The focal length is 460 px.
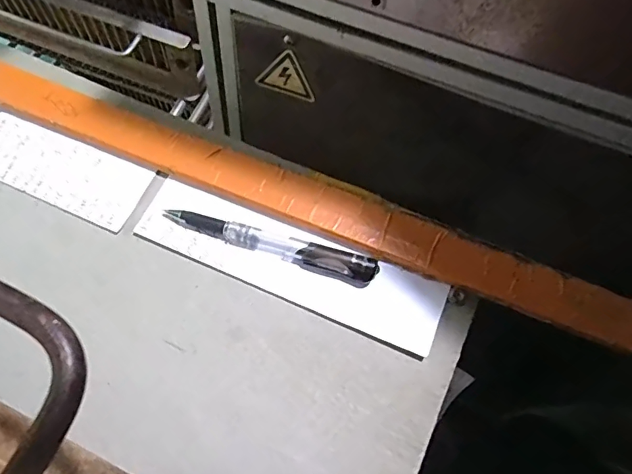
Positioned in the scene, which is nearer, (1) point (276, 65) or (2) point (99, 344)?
(2) point (99, 344)

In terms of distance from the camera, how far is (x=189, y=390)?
0.27 meters

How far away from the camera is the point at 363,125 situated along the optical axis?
0.36m

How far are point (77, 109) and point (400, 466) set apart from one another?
33.0 centimetres

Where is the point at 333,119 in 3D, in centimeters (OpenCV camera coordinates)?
(1.3, -9.2, 37.2)

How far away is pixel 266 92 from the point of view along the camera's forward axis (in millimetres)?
374

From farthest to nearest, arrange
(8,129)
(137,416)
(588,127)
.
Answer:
1. (8,129)
2. (588,127)
3. (137,416)

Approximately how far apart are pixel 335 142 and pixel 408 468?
0.25m

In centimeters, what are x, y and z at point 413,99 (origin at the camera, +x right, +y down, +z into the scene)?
(6.5, -9.2, 32.6)

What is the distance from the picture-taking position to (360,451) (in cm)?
26.4

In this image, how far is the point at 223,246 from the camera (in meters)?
0.31

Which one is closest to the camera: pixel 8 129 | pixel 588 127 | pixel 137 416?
pixel 137 416

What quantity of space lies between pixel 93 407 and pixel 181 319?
0.239 ft

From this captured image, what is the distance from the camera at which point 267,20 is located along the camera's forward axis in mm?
311

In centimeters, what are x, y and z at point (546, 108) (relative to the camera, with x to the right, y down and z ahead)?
(13.5, -7.6, 29.4)

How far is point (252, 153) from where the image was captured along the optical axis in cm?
32.9

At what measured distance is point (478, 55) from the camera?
27.9 centimetres

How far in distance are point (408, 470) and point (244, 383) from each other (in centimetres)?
10.7

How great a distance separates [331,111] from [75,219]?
0.21 m

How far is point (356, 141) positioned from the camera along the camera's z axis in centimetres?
38.0

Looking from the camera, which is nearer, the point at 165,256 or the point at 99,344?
the point at 99,344

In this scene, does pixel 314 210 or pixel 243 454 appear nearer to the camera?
pixel 243 454

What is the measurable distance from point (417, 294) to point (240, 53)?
0.22m
